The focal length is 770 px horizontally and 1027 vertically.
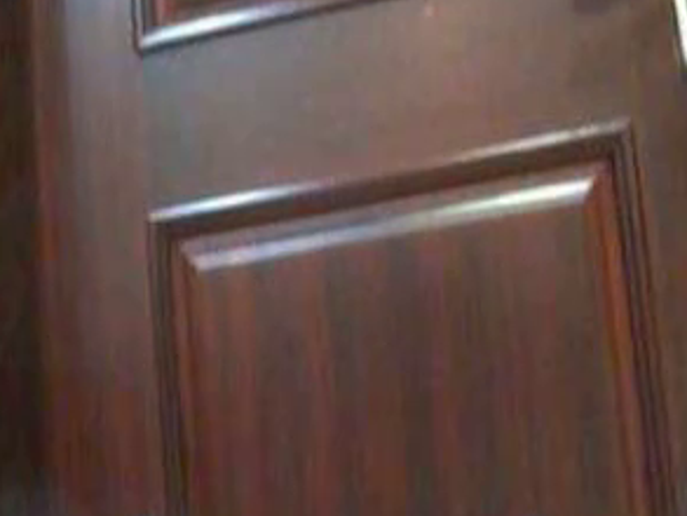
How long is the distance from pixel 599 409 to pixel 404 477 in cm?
17.5

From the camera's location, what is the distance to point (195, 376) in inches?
28.13

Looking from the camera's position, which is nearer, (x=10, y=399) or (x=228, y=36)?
(x=10, y=399)

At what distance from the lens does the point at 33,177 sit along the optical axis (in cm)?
73.4

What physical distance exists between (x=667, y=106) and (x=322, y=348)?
1.133 feet

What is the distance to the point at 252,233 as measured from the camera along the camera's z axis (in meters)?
0.722

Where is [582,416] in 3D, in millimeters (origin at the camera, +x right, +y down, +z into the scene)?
(208, 104, 676)

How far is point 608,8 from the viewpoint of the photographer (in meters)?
0.704

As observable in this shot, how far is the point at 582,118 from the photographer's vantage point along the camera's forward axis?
2.289 feet

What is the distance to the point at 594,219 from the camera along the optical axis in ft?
2.262

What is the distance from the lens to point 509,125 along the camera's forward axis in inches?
27.73

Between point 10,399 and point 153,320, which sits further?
point 153,320

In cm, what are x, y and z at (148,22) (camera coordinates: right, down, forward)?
(-19.4, -17.5, 75.2)

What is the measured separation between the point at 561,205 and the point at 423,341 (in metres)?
0.153

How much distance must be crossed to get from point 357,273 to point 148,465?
9.44 inches

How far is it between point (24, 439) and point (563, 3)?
0.571 metres

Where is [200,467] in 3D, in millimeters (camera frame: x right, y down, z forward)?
(-135, 148, 706)

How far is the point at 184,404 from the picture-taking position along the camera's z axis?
0.713 metres

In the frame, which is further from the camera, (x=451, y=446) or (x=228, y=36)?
(x=228, y=36)

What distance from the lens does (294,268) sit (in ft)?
2.345

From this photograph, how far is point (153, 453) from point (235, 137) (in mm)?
239
